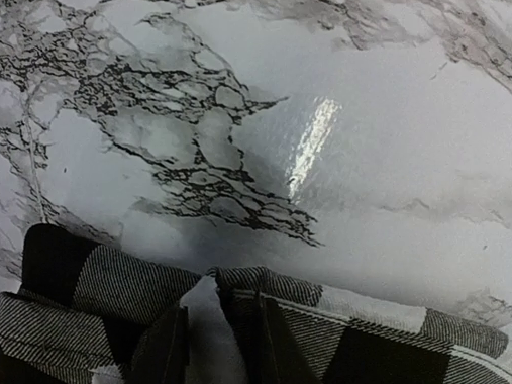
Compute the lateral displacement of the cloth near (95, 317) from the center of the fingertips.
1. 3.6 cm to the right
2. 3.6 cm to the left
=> 2.
